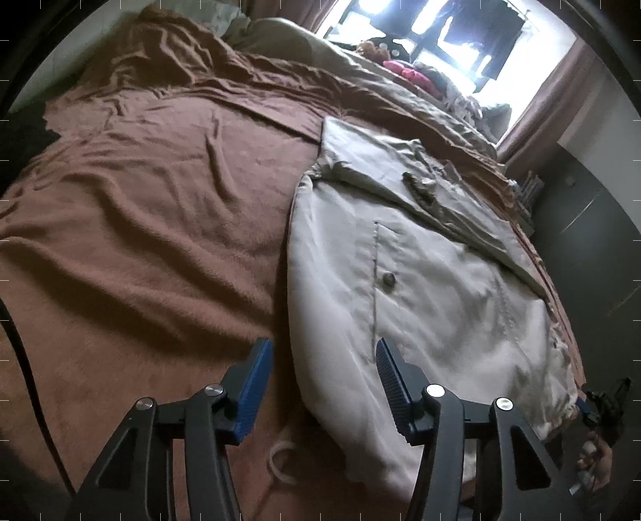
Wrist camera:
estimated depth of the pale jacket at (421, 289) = 22.9cm.
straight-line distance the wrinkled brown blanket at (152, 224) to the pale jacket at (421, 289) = 24.6cm.
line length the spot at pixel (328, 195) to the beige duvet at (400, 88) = 100.9cm.
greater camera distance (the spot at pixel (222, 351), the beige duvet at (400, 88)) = The beige duvet at (400, 88).
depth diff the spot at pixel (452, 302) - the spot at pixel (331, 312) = 8.1cm.
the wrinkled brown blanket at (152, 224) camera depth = 15.5cm.
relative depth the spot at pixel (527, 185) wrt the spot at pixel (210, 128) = 101.1cm.
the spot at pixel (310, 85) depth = 57.7cm.
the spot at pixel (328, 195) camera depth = 27.2cm.
